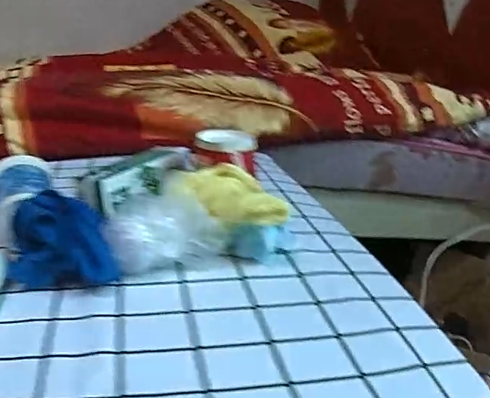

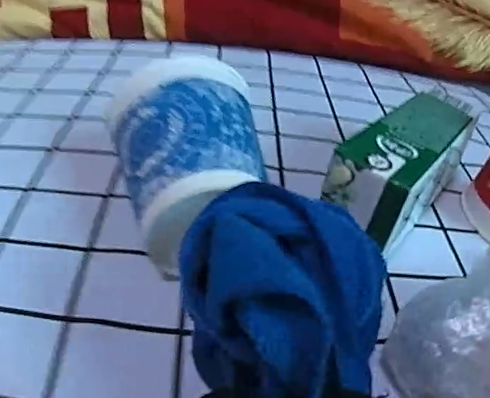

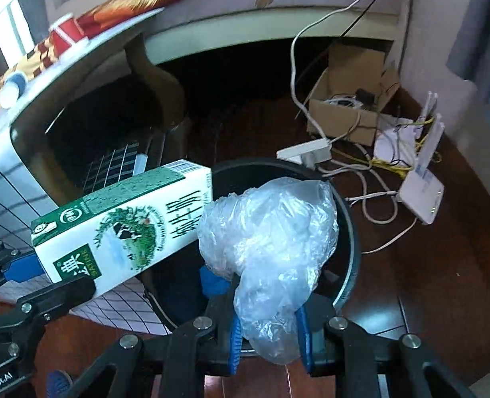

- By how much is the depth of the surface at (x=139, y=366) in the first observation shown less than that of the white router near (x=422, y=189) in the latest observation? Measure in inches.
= 9.5
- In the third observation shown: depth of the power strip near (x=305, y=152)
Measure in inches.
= 22.7
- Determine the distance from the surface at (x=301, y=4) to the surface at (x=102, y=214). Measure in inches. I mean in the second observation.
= 12.5
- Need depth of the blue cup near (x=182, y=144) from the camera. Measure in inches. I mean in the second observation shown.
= 6.5
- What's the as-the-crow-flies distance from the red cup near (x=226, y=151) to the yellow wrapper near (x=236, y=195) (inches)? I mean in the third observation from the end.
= 2.7
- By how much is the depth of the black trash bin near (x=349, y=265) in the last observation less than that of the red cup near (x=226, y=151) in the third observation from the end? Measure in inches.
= 7.5
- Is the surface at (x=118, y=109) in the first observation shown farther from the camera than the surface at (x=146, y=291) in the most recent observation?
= yes
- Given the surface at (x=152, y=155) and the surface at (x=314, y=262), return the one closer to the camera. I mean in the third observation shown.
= surface at (x=314, y=262)
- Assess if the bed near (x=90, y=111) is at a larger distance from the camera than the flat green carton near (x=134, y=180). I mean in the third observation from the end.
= yes
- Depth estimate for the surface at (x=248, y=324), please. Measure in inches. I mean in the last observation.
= 3.4
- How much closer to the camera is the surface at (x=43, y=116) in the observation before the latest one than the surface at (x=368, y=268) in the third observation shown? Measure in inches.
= 6.4
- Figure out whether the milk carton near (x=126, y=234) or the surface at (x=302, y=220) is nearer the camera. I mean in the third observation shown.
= surface at (x=302, y=220)
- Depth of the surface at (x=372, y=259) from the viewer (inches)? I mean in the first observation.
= 15.1
